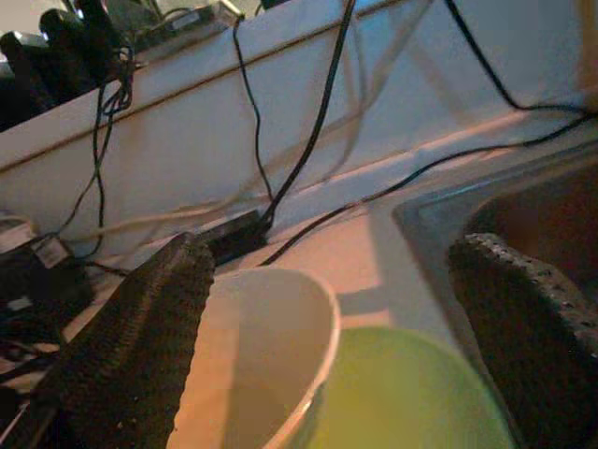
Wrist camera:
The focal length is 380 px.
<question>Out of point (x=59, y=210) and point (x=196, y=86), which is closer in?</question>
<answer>point (x=196, y=86)</answer>
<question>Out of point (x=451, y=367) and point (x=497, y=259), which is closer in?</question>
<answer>point (x=497, y=259)</answer>
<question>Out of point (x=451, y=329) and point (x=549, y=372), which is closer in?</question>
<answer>point (x=549, y=372)</answer>
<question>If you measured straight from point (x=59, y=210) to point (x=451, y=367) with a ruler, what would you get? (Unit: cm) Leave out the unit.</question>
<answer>51.3</answer>
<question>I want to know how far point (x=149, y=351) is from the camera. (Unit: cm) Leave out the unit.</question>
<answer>6.7</answer>
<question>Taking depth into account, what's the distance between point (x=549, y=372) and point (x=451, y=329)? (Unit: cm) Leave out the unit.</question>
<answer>17.5</answer>
